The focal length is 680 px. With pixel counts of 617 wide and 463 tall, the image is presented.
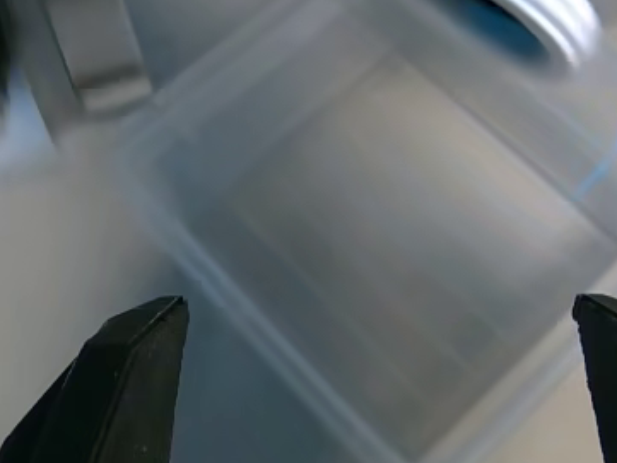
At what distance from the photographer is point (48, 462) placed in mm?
78

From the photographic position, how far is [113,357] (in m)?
0.097

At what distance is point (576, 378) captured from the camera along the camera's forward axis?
0.177m

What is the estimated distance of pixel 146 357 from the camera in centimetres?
10.2

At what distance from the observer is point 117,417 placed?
3.45 inches
